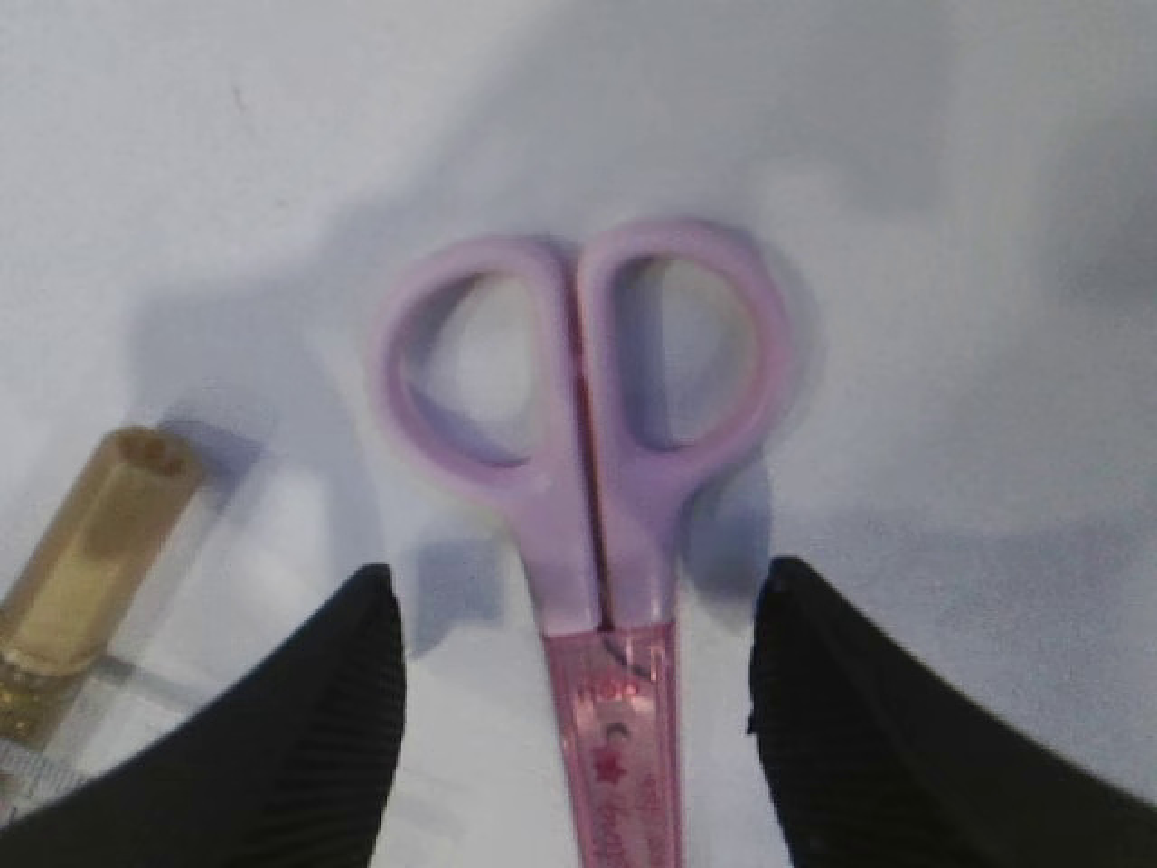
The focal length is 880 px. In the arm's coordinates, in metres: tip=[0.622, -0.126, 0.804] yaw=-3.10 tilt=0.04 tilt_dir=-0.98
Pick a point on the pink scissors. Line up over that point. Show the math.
Pink scissors: pixel (606, 543)
Spot straight below the gripper: (573, 587)
Gap right in the picture ≈ 0.004 m
Gap up in the picture ≈ 0.007 m
Picture right, in the arm's axes = (cos(yaw), sin(yaw)) = (cos(-3.10), sin(-3.10)) = (-0.999, -0.042)
Picture up, in the arm's axes = (-sin(yaw), cos(yaw)) = (0.042, -0.999)
Move = gap right × picture right + gap up × picture up = 0.004 × (-0.999, -0.042) + 0.007 × (0.042, -0.999) = (-0.004, -0.007) m
New position = tip + move = (0.622, -0.126) + (-0.004, -0.007) = (0.618, -0.133) m
Distance to move = √((-0.004)² + (-0.007)²) = 0.008 m
Lined up before moving (within 0.02 m)? 0.008 < 0.02, so yes
